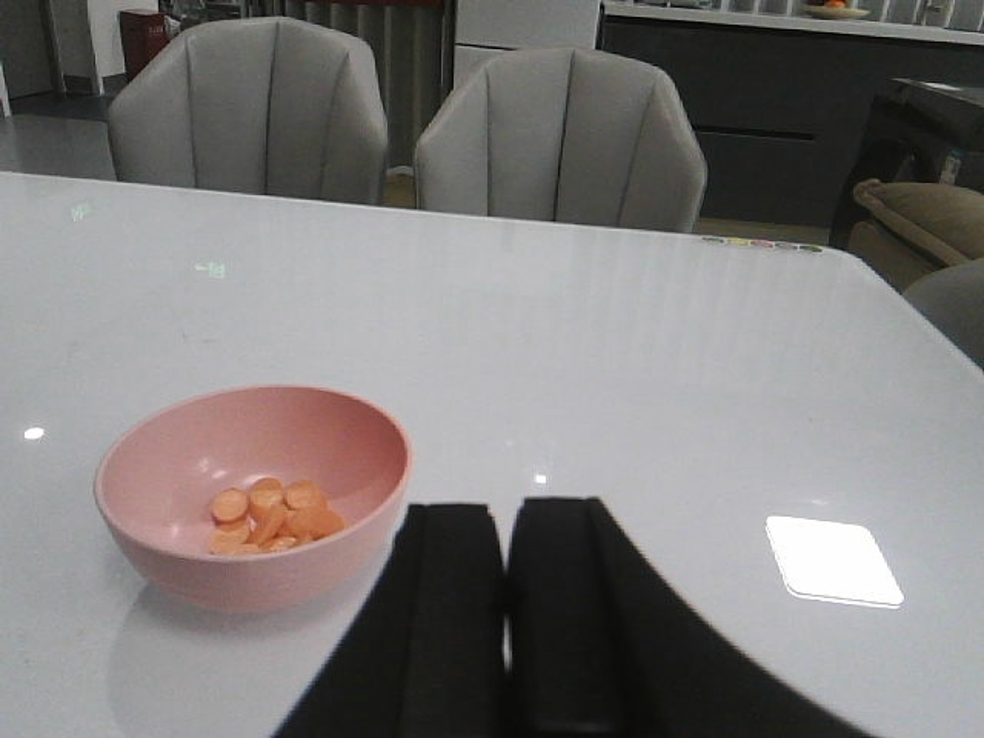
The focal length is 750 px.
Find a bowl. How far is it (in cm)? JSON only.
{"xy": [217, 442], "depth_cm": 38.1}
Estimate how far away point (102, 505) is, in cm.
30.6
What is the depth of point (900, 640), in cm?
35.3
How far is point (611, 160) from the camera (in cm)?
130.6
